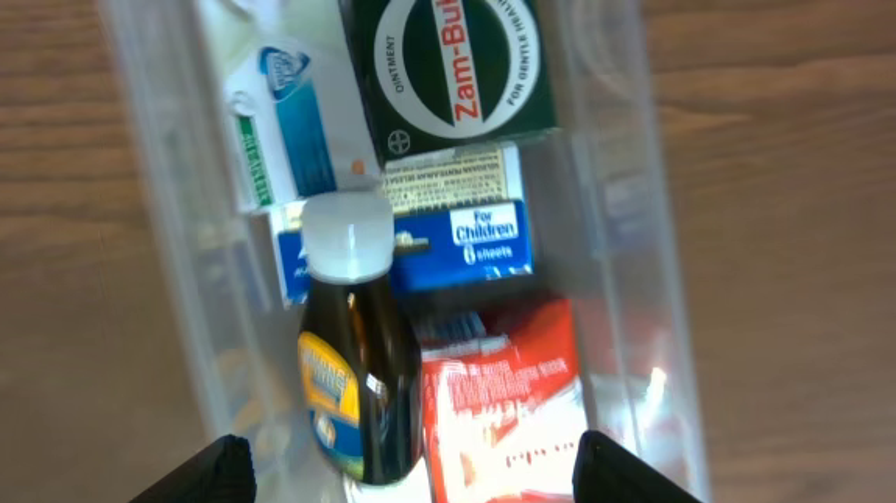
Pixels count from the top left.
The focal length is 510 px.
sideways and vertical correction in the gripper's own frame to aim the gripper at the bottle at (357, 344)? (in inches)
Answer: Left: 0.6 in and down: 0.8 in.
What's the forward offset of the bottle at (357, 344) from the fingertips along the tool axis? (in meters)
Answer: 0.072 m.
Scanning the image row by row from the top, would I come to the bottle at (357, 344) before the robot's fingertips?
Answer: Yes.
